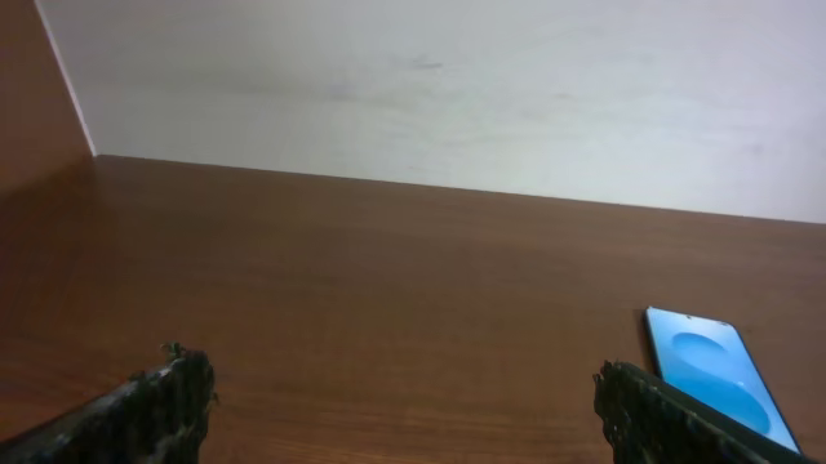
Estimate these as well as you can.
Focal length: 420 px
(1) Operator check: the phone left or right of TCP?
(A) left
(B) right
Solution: B
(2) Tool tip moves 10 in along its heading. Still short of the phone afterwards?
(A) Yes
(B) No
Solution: B
